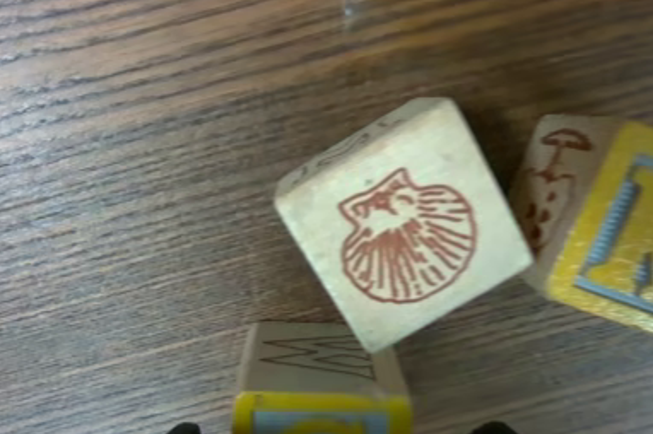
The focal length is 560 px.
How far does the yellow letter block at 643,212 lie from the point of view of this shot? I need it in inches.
3.3 inches

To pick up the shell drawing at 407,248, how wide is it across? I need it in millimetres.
21 millimetres

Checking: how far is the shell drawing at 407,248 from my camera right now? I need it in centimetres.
8.4 centimetres

